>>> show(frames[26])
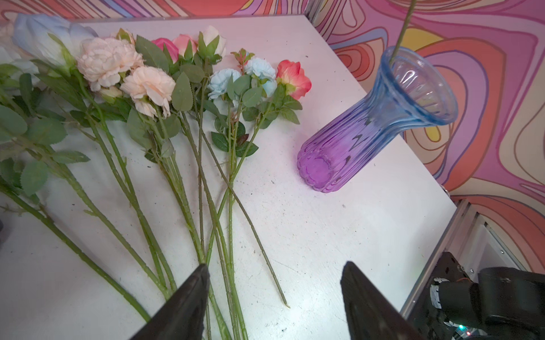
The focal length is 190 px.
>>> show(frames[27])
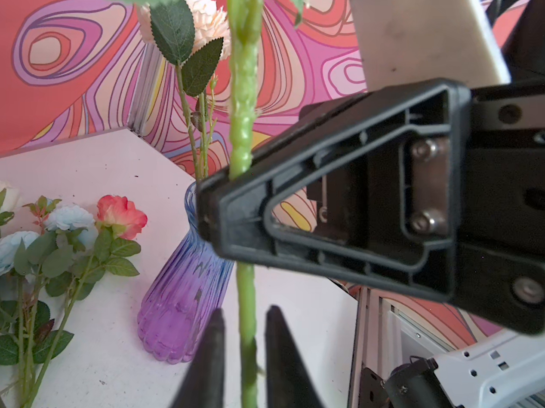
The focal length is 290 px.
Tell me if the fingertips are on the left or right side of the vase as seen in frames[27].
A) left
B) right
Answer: B
